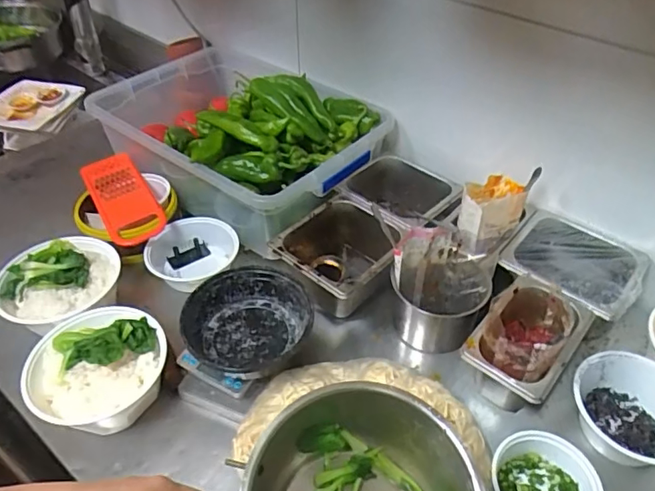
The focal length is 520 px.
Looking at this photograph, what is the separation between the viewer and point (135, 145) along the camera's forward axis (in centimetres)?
95.1

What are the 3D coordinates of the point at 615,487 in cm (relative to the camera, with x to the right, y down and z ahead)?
(36.7, 30.8, 66.0)

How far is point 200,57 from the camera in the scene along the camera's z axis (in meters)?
1.219

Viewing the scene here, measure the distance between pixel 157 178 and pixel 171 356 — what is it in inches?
14.61

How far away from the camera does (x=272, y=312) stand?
2.460 feet

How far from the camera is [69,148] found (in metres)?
1.165

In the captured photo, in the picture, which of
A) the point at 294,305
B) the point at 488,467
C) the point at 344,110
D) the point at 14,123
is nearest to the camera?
the point at 488,467

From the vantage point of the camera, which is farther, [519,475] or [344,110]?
[344,110]

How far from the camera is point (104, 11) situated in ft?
5.535

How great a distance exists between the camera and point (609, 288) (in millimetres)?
708

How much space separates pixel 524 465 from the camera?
627mm

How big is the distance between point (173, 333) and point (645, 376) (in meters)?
0.720

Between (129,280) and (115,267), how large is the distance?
0.088m

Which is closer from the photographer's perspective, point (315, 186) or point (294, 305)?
point (294, 305)

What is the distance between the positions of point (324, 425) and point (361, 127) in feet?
1.967

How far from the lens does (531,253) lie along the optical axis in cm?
77.3

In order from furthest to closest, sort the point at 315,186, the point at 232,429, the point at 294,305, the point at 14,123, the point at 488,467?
the point at 14,123 → the point at 315,186 → the point at 294,305 → the point at 232,429 → the point at 488,467

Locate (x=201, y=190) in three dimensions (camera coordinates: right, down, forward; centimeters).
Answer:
(-21.7, -9.5, 89.9)

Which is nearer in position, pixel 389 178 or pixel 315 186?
pixel 315 186

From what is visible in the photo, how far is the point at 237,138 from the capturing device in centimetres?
86.9

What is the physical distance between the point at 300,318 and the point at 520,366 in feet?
0.954

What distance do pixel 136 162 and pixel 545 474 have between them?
0.829m

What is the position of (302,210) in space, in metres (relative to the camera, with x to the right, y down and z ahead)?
(-0.041, -0.058, 0.864)
